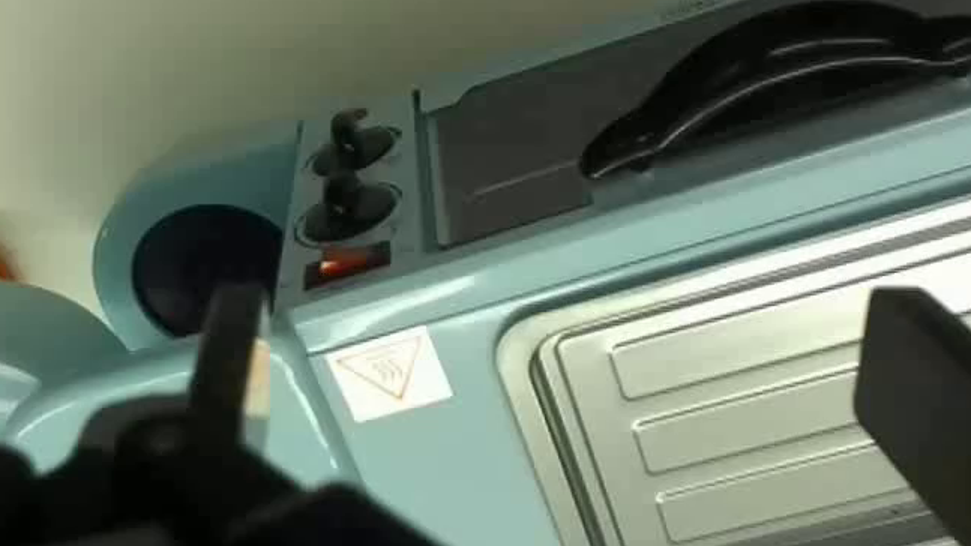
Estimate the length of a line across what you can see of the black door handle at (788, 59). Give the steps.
Physical size ≈ 3.5 cm
Endpoints: (774, 11), (805, 116)
Apparent size = √((805 − 774)² + (116 − 11)²) = 109 px
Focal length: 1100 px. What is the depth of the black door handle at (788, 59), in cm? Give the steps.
Depth = focal length × physical size ÷ apparent size = 1100 × 3.5 ÷ 109 = 35.3 cm
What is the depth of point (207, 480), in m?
0.108
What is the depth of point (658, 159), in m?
0.358
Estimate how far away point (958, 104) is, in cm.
33.0
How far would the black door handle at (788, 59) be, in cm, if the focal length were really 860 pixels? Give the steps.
Depth = focal length × physical size ÷ apparent size = 860 × 3.5 ÷ 109 = 27.6 cm
